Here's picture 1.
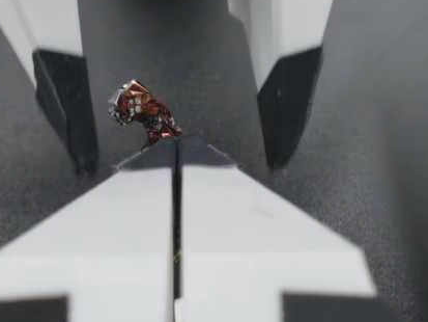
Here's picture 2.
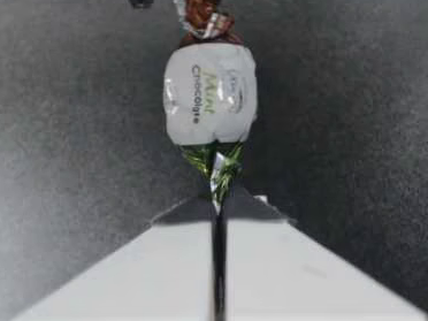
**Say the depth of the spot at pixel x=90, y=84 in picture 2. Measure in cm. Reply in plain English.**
The range from the camera to the spot at pixel x=90, y=84 in picture 2 is 41.2 centimetres.

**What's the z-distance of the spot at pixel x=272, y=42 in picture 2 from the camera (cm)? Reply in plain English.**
In camera coordinates, the spot at pixel x=272, y=42 in picture 2 has a depth of 41.2 centimetres.

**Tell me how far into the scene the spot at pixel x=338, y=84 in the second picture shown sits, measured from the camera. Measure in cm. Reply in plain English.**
In camera coordinates, the spot at pixel x=338, y=84 in the second picture shown has a depth of 40.0 centimetres.

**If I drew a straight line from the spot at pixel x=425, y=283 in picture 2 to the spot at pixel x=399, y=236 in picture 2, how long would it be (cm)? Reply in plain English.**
The vector from the spot at pixel x=425, y=283 in picture 2 to the spot at pixel x=399, y=236 in picture 2 has a length of 2.7 centimetres.

